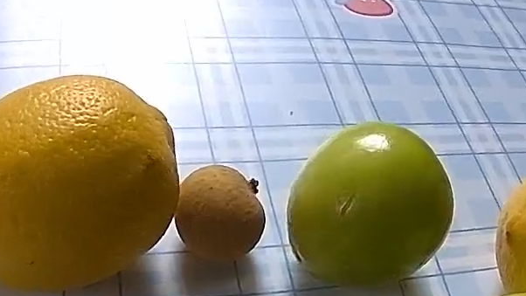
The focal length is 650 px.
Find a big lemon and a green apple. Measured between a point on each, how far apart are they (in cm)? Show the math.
Big lemon: at (60, 184), depth ~ 13.0 cm
Green apple: at (370, 200), depth ~ 13.9 cm
Gap in the image plane ~ 6.5 cm
Depth gap = 13.9 - 13.0 = 0.9 cm
Total distance = sqrt(gap in the image plane**2 + depth gap**2) = sqrt(6.5**2 + 0.9**2) = 6.6 cm
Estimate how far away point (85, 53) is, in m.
0.214
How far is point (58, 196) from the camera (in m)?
0.130
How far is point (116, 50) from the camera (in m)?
0.217
